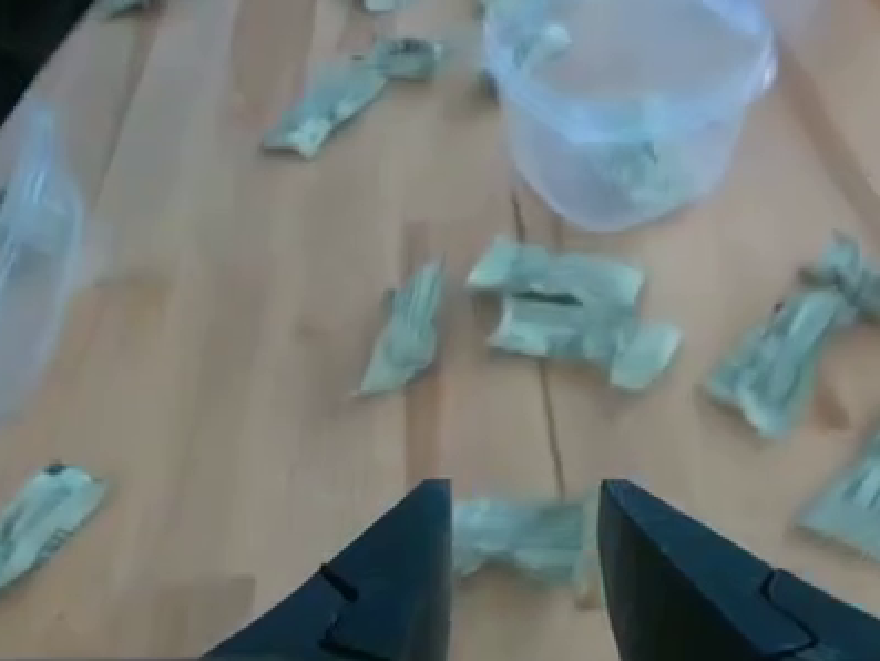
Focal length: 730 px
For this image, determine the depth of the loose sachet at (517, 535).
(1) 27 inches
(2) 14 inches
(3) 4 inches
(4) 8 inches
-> 4
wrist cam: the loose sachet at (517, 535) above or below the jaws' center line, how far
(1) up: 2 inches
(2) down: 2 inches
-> 2
